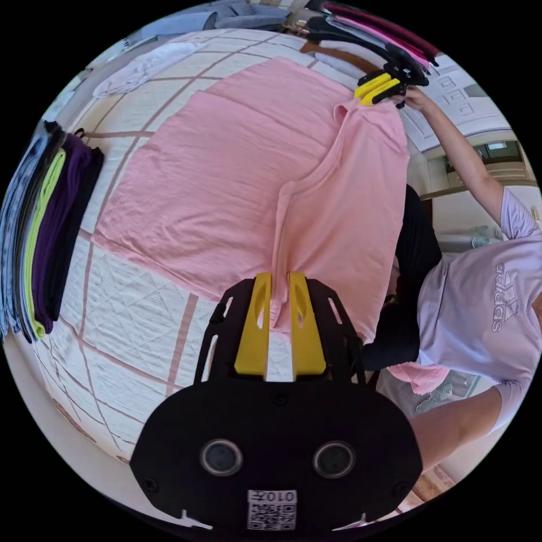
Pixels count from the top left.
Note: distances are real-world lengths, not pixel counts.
<question>Measure pixel (191, 293) to pixel (147, 260), straight line.</question>
<answer>73 millimetres</answer>
<question>Pixel (147, 260) is how far from the camera?</question>
<answer>162 millimetres</answer>
<question>How far is pixel (191, 293) from me, looking through this camera?</question>
<answer>185 millimetres</answer>
